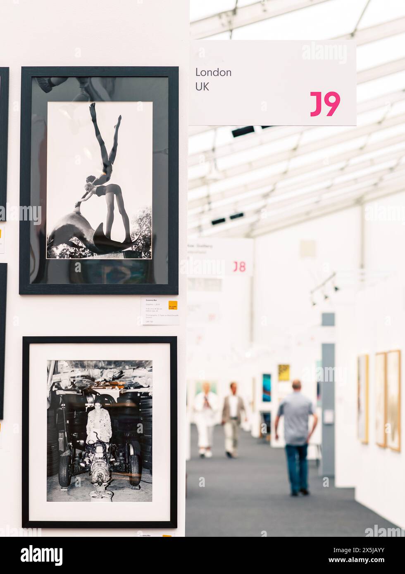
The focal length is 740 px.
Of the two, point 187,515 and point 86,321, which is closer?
point 86,321

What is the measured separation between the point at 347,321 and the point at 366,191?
41.3ft

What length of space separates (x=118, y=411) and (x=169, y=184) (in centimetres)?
79

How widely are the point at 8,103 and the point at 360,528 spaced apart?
6.74 meters

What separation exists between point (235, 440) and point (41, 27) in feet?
48.1

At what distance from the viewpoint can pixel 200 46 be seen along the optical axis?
2.99 m

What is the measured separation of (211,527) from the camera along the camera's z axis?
7848mm

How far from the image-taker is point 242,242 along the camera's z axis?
33.7 feet

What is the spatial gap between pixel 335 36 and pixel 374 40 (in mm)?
582

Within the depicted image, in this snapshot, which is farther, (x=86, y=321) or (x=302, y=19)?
(x=302, y=19)

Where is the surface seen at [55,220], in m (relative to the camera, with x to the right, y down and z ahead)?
(-0.50, -0.22, 2.50)

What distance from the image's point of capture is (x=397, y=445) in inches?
317

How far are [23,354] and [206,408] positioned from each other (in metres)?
13.8

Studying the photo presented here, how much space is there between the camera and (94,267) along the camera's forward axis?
248 centimetres

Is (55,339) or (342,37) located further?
(342,37)

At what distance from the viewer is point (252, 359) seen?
79.9 ft

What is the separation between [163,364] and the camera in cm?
247

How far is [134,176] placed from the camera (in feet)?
8.28

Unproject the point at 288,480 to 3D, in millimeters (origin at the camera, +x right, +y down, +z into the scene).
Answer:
(1454, 3290, 12539)

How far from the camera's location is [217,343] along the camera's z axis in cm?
2602

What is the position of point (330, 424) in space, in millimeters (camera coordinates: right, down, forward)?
(2185, 2348, 12633)
